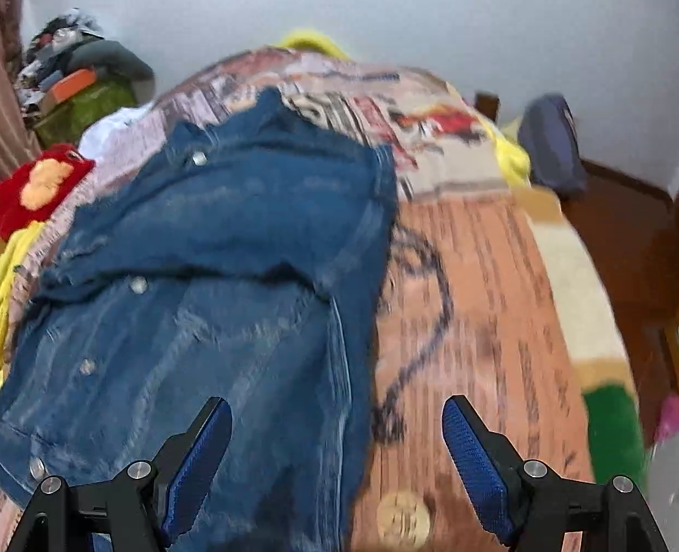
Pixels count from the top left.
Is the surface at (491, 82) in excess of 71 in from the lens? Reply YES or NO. NO.
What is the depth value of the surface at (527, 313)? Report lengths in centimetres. 25.7
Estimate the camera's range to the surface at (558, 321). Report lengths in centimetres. 25.2
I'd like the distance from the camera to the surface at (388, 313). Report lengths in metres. 0.279
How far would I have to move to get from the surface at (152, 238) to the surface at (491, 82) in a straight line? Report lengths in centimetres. 154.1
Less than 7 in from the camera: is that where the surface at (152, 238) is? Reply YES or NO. NO.
